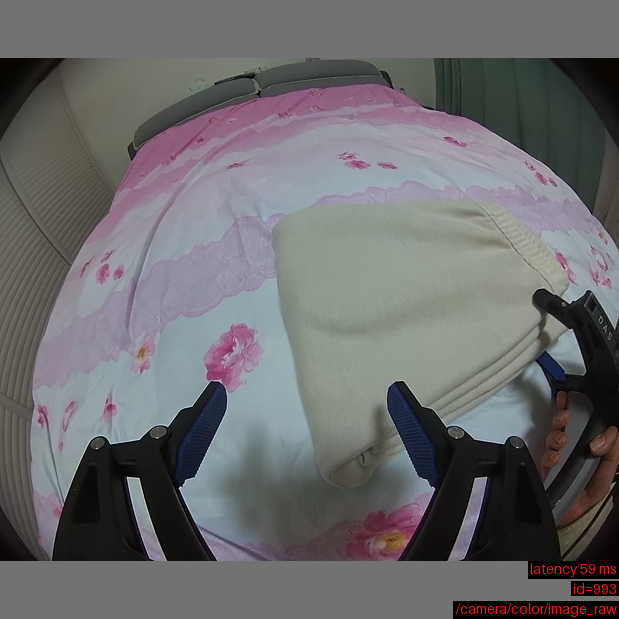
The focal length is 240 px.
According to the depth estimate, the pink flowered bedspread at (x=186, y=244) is 34.4 centimeters from the camera.
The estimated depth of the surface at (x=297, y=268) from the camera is 22.0 centimeters.
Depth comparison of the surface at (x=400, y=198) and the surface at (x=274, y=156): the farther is the surface at (x=274, y=156).
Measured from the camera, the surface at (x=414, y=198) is 29.5 centimeters away.
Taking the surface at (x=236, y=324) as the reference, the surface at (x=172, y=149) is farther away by 49.7 centimeters.
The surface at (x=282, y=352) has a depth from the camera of 22.2 centimeters.
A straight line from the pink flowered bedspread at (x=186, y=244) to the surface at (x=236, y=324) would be 20.1 centimeters long.
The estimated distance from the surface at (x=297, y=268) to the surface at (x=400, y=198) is 21.2 centimeters.
